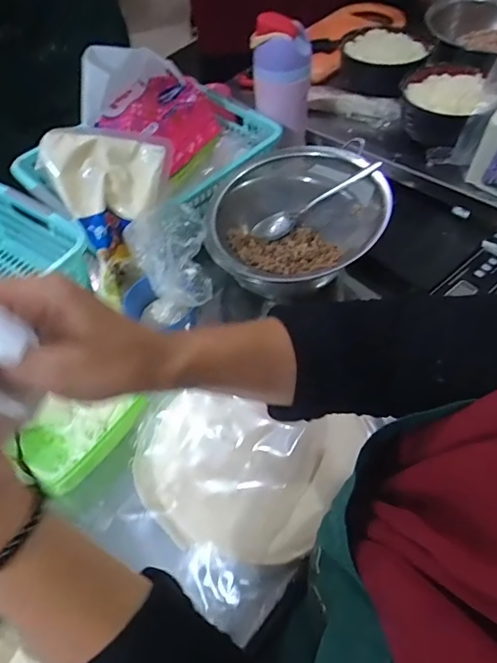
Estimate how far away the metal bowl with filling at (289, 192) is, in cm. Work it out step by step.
Endpoints: (204, 221), (389, 221)
Real size ≈ 22.2 cm
Apparent size = 389 - 204 = 185 px
Focal length ≈ 470 px
Distance from the camera = focal length · real size / apparent size = 470 · 22.2 / 185 = 56.4 cm
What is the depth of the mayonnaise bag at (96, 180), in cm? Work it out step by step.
Endpoints: (40, 166), (169, 166)
Real size ≈ 13.8 cm
Apparent size = 169 - 40 = 129 px
Distance from the camera = focal length · real size / apparent size = 470 · 13.8 / 129 = 50.3 cm
